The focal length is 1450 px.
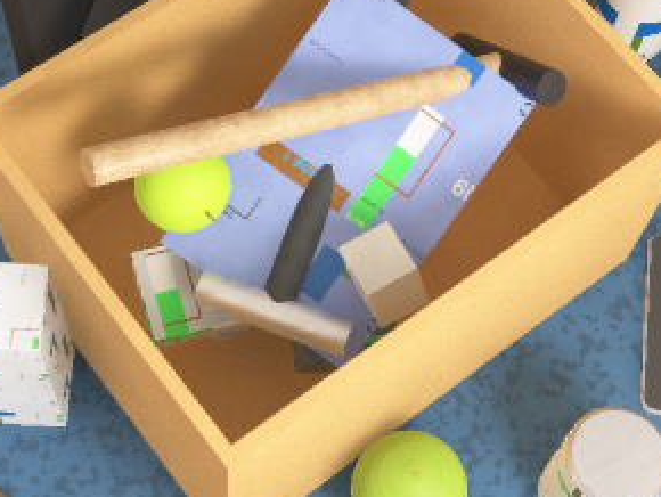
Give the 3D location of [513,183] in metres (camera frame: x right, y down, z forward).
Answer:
(0.152, -0.054, 1.200)

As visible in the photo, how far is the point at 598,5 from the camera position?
1222mm

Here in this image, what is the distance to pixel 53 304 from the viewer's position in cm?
99.7

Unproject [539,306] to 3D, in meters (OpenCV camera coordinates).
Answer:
(0.158, 0.044, 1.097)

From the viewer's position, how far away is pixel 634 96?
1015 mm

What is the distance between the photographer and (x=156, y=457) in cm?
108.8

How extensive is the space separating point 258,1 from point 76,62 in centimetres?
16.5

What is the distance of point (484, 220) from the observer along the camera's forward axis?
1184 millimetres

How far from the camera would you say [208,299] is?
1003mm

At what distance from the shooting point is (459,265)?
1.166 meters

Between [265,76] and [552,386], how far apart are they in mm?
340

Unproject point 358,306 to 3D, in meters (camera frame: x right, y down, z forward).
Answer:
(0.020, 0.041, 1.025)

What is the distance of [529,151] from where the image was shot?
3.911ft

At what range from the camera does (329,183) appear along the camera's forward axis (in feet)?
3.350
